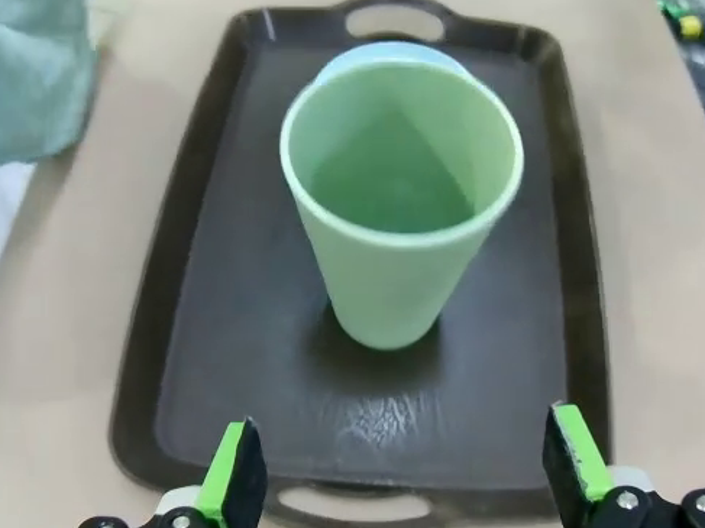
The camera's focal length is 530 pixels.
**Question:** Depth-wise, point (161, 49) or the tumbler at (401, 197): which comes first?
**Answer:** tumbler at (401, 197)

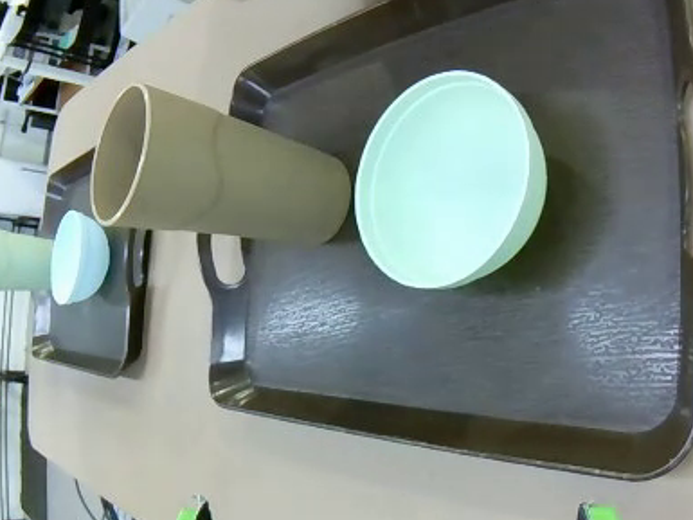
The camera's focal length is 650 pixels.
**Question:** Depth-wise, point (296, 260) or the brown tumbler at (218, 166): which comes first?
**Answer:** brown tumbler at (218, 166)

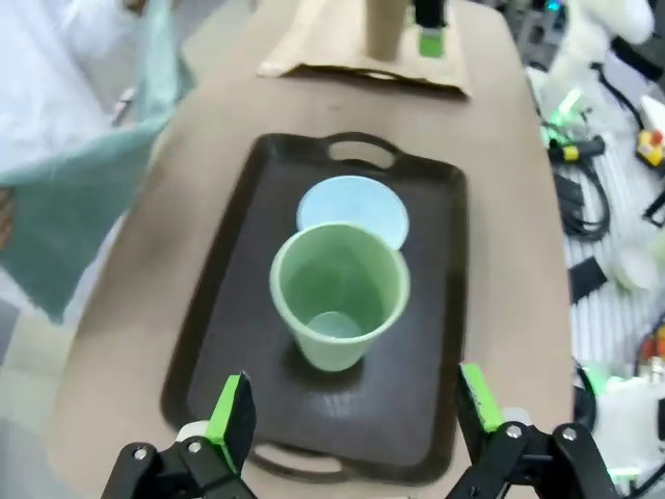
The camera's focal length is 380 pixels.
**Question:** Depth-wise, the brown tumbler at (387, 25) or the light blue bowl at (353, 208): which comes first?
**Answer:** light blue bowl

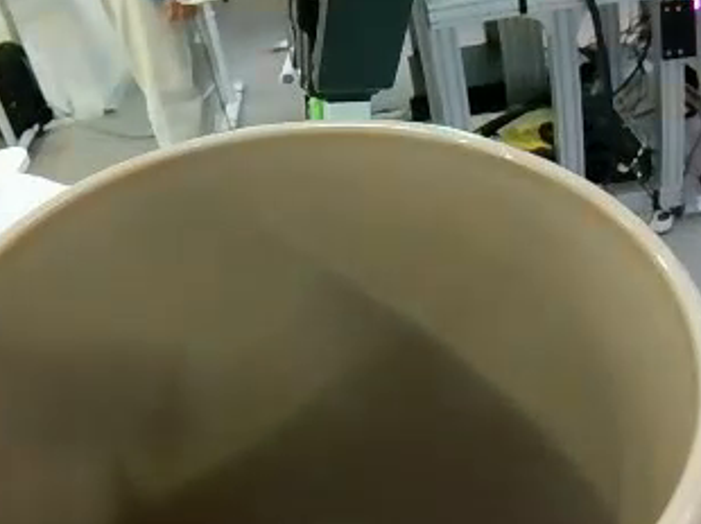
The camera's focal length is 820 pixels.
**Question:** Depth-wise, point (107, 75) or point (500, 5): which comes first?
**Answer:** point (500, 5)

